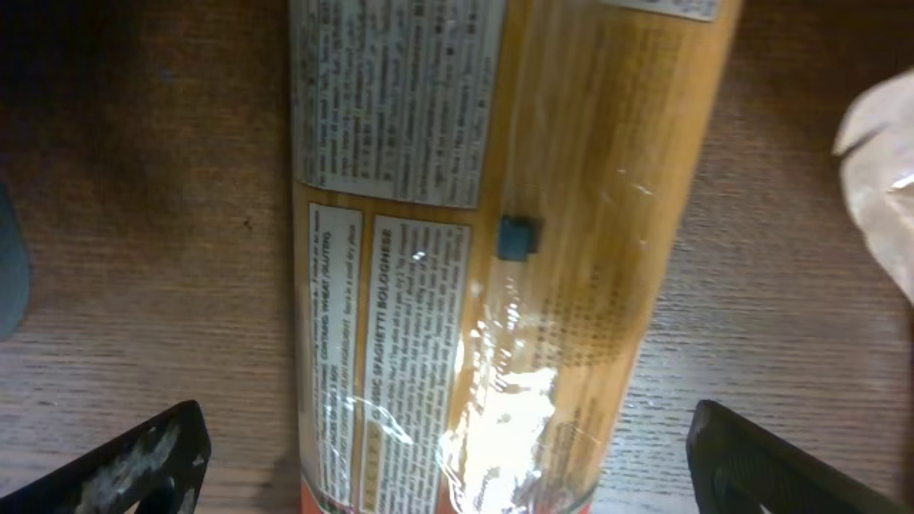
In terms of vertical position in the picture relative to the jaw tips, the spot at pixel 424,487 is further down.
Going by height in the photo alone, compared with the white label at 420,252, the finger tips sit lower.
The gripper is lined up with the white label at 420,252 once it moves 1 cm left and 3 cm up.
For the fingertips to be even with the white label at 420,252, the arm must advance 1 cm.
